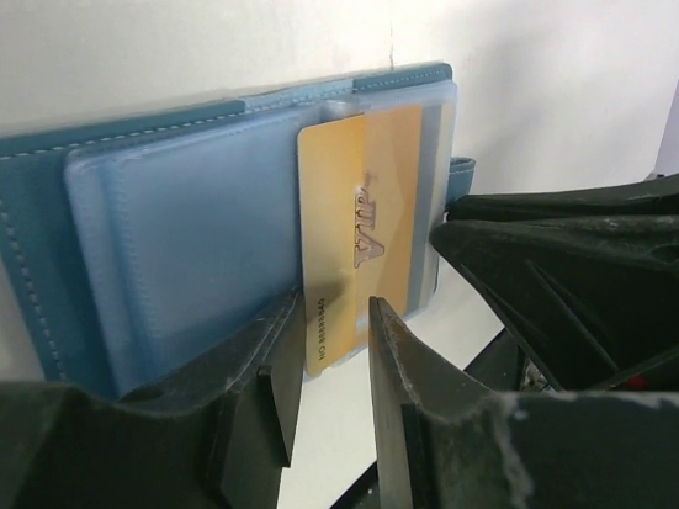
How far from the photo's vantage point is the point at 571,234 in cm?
15.9

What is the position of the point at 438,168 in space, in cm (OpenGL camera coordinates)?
(3.7, 3.3, -18.2)

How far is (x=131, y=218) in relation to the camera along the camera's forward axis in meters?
0.104

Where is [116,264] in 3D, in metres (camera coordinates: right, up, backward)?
(-0.048, -0.002, -0.105)

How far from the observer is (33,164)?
93 millimetres

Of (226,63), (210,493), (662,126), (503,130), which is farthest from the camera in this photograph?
(662,126)

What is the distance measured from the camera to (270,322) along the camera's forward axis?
114 millimetres

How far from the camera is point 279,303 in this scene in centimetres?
12.9

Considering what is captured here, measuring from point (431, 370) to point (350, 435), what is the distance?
0.150m

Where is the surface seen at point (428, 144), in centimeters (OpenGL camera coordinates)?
(3.2, 3.9, -17.2)

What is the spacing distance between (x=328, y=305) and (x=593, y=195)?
0.110m

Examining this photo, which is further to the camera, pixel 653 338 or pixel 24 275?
pixel 653 338

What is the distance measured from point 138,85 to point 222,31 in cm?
2.5

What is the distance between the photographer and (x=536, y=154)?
10.97 inches

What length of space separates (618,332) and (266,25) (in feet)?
0.477

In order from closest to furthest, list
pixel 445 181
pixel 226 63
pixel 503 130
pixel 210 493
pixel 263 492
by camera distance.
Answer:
1. pixel 210 493
2. pixel 263 492
3. pixel 226 63
4. pixel 445 181
5. pixel 503 130

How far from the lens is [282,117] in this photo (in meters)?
0.126

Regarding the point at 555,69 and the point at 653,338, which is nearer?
the point at 653,338

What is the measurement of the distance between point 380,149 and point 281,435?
91mm

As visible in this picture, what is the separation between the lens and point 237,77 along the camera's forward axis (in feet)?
0.394

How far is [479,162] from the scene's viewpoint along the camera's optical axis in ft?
0.750

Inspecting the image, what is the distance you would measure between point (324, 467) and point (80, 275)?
14.9 cm

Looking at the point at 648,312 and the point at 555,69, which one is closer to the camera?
the point at 648,312
